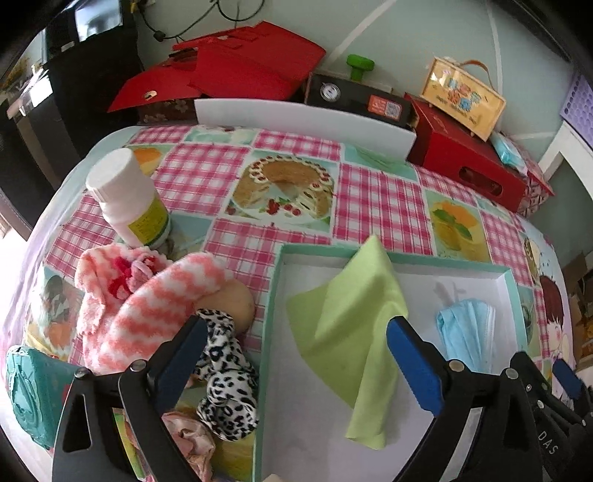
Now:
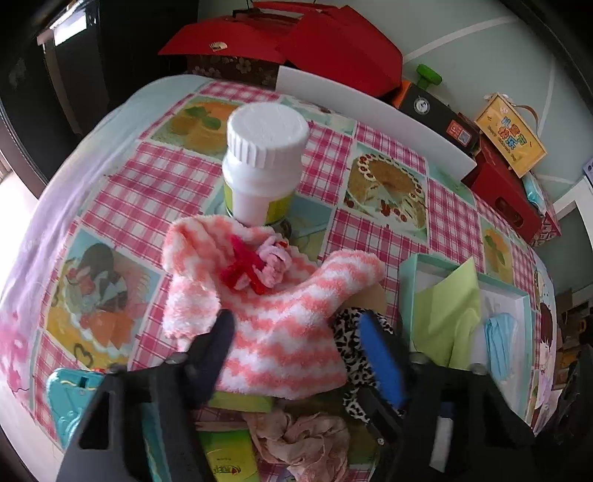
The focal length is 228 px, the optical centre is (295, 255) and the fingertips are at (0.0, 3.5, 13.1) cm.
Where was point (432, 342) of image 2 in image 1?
[331, 350]
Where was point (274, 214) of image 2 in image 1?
[144, 235]
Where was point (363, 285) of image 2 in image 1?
[186, 283]
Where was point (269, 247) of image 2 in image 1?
[135, 262]
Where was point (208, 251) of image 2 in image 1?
[102, 270]
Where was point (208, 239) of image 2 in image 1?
[104, 262]
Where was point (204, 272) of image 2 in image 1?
[94, 285]
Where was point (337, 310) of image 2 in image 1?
[173, 309]
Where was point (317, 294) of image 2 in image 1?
[138, 294]
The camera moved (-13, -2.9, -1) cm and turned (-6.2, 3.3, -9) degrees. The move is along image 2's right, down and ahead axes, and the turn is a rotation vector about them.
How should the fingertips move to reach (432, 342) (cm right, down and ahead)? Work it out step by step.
Same point in image 1: (331, 350)
Lens distortion: too large to triangulate
Depth by eye ≈ 18.7 cm
Right of the camera ≈ 13.8 cm
Down from the camera ≈ 8.7 cm
From the fingertips = (right, down, depth) - fingertips = (13.8, 8.7, 18.7) - (0.0, 3.5, 13.1) = (13.8, 5.2, 5.6) cm
Between the fingers? no
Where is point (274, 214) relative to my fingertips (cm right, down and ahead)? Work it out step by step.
Same point in image 1: (144, 235)
Lens distortion: too large to triangulate
Depth by eye ≈ 17.6 cm
Right of the camera = (x - centre x) · depth / focal length = (274 - 295) · 17.6 / 228 = -1.6 cm
Down from the camera = (y - centre y) · depth / focal length = (214 - 255) · 17.6 / 228 = -3.2 cm
From the fingertips = (right, down, depth) - fingertips = (-1.6, -3.2, 17.6) - (0.0, 3.5, 13.1) = (-1.6, -6.7, 4.5) cm
Between the fingers? no
